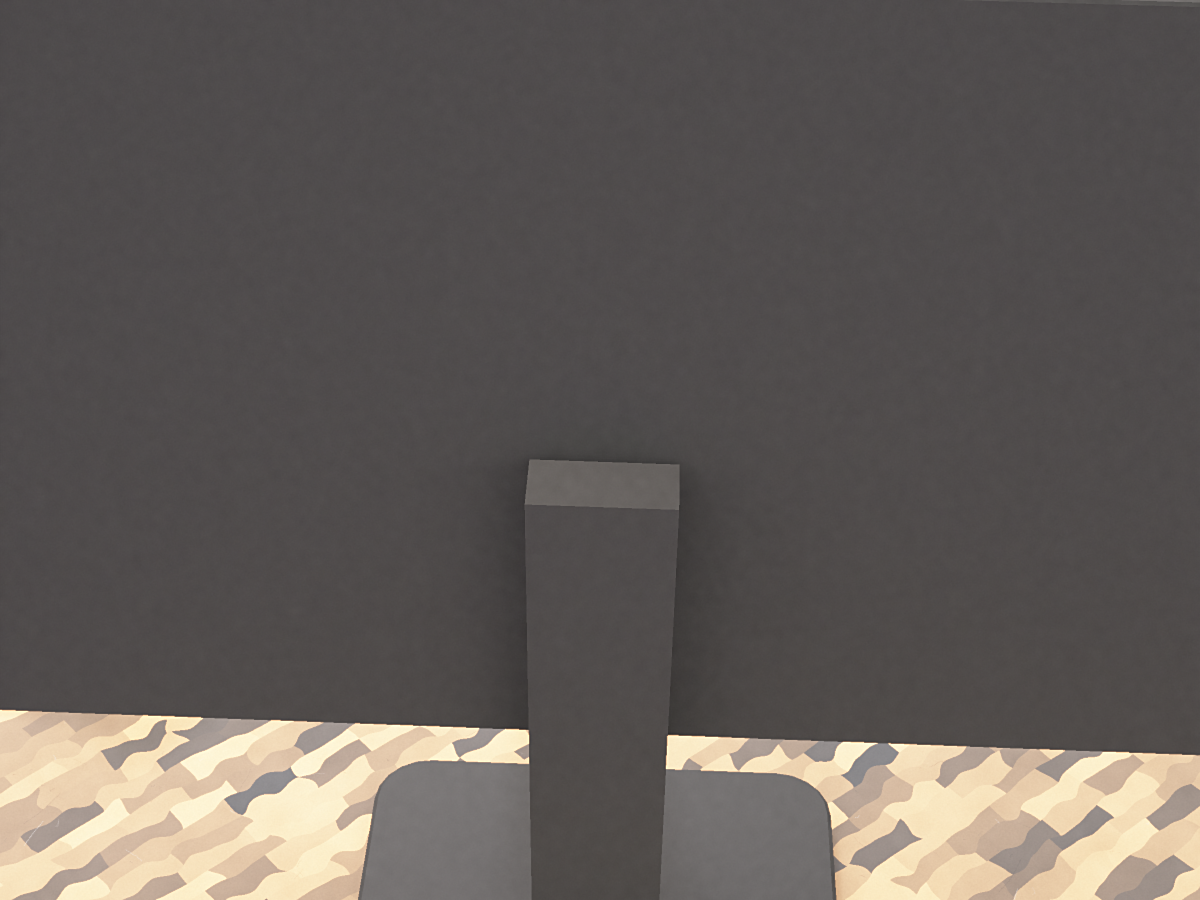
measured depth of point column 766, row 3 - 587 millimeters
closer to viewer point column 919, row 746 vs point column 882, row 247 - point column 882, row 247
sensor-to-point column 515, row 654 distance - 773 millimeters
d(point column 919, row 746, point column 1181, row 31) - 473 millimeters
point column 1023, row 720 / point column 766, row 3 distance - 339 millimeters
